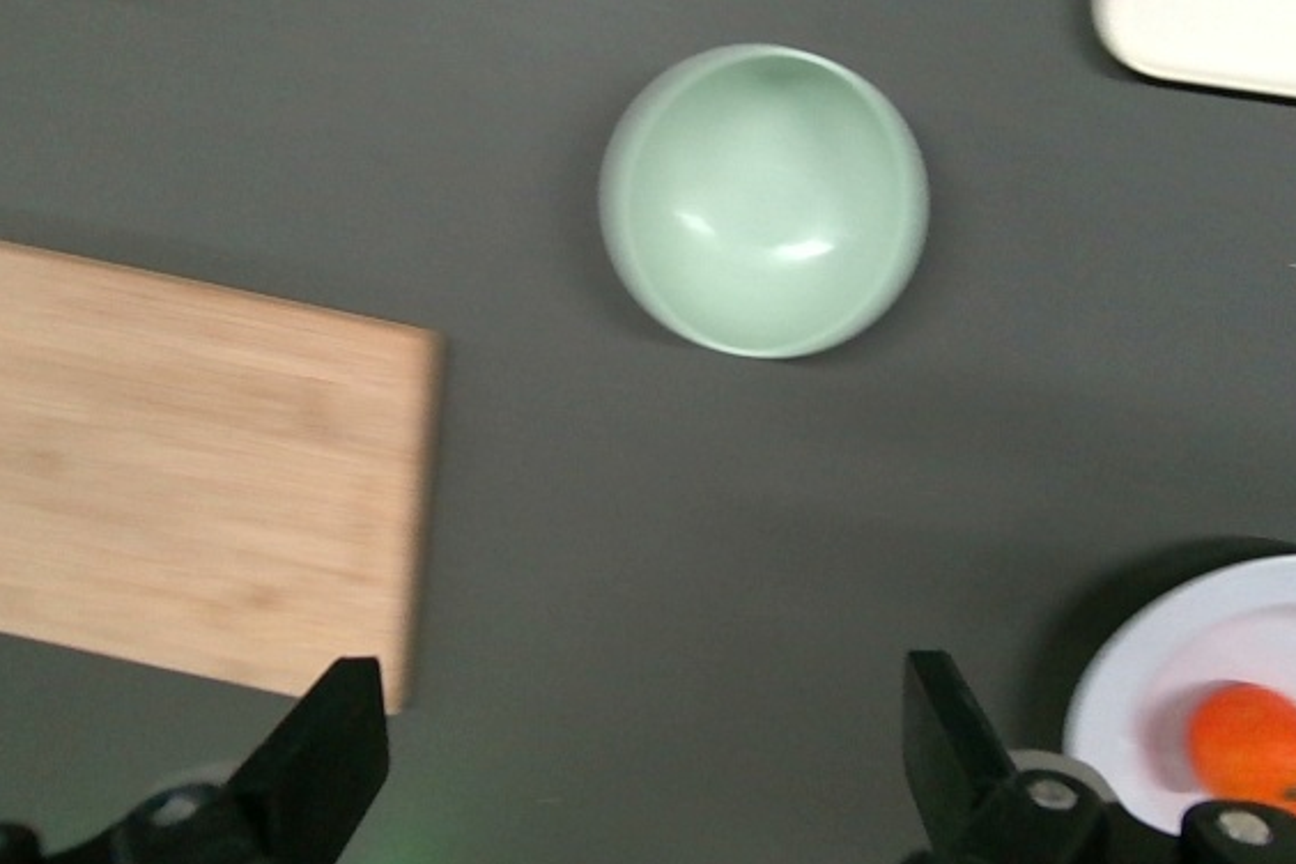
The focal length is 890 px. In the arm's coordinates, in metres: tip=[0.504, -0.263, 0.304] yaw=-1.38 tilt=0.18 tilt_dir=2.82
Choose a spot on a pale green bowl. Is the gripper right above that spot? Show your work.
Pale green bowl: pixel (766, 175)
Where the gripper would land: (736, 348)
Error right in the picture ≈ 0.017 m
Error up in the picture ≈ 0.087 m
Picture right, in the arm's axes = (cos(yaw), sin(yaw)) = (cos(-1.38), sin(-1.38)) = (0.190, -0.982)
Picture up, in the arm's axes = (-sin(yaw), cos(yaw)) = (0.982, 0.190)
Move = error right × picture right + error up × picture up = 0.017 × (0.190, -0.982) + 0.087 × (0.982, 0.190) = (0.089, 0.000) m
Target = tip + move = (0.504, -0.263) + (0.089, 0.000) = (0.593, -0.263) m
Distance to move = √(0.089² + 0.000²) = 0.089 m
Lined up (within 0.02 m)? 0.089 ≥ 0.02, so no
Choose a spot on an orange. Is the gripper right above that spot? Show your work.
Orange: pixel (1255, 745)
Where the gripper would land: (736, 348)
Error right in the picture ≈ 0.265 m
Error up in the picture ≈ -0.200 m
Picture right, in the arm's axes = (cos(yaw), sin(yaw)) = (cos(-1.38), sin(-1.38)) = (0.190, -0.982)
Picture up, in the arm's axes = (-sin(yaw), cos(yaw)) = (0.982, 0.190)
Move = error right × picture right + error up × picture up = 0.265 × (0.190, -0.982) + (-0.200) × (0.982, 0.190) = (-0.146, -0.298) m
Target = tip + move = (0.504, -0.263) + (-0.146, -0.298) = (0.358, -0.561) m
Distance to move = √((-0.146)² + (-0.298)²) = 0.332 m
Lined up (within 0.02 m)? 0.332 ≥ 0.02, so no
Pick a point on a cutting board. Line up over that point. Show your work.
Cutting board: pixel (194, 458)
Where the gripper would land: (736, 348)
Error right in the picture ≈ -0.302 m
Error up in the picture ≈ -0.059 m
Picture right, in the arm's axes = (cos(yaw), sin(yaw)) = (cos(-1.38), sin(-1.38)) = (0.190, -0.982)
Picture up, in the arm's axes = (-sin(yaw), cos(yaw)) = (0.982, 0.190)
Move = error right × picture right + error up × picture up = -0.302 × (0.190, -0.982) + (-0.059) × (0.982, 0.190) = (-0.115, 0.285) m
Target = tip + move = (0.504, -0.263) + (-0.115, 0.285) = (0.389, 0.022) m
Distance to move = √((-0.115)² + 0.285²) = 0.307 m
Lined up already (within 0.02 m)? 0.307 ≥ 0.02, so no
